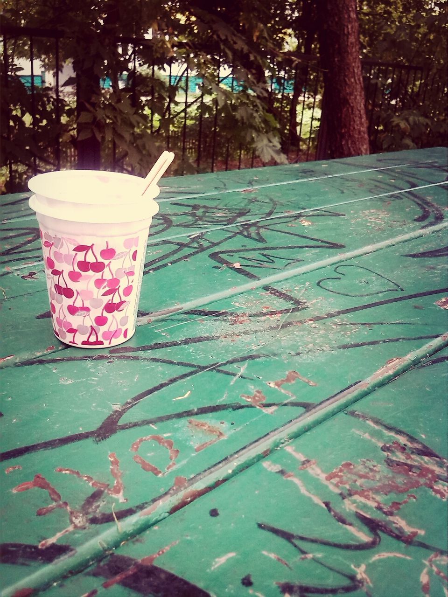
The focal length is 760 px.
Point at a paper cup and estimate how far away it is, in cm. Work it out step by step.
Pixel: (93, 251)
Edges: (87, 170), (97, 347)
Size in the image = √((97 − 87)² + (347 − 170)²) = 177 px
Real size ≈ 10.0 cm
Depth = focal length × real size / size in the image = 760 × 10.0 / 177 = 42.9 cm
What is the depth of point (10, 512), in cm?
32.4
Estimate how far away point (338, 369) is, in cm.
42.7
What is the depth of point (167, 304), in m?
0.50
